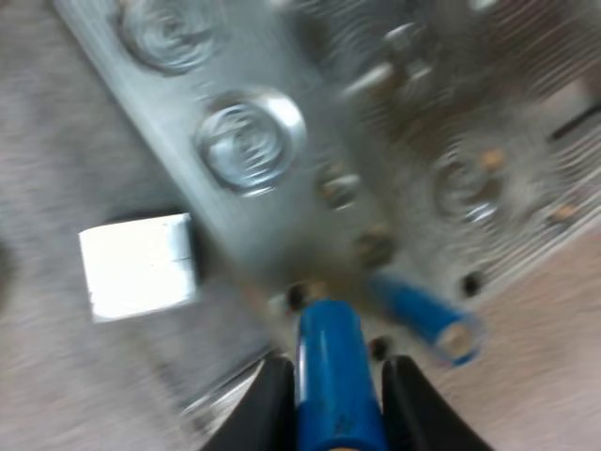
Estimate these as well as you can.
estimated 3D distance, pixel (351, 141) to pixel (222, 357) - 13.0 cm
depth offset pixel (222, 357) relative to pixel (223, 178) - 6.5 cm
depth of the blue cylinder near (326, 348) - 12.2 cm
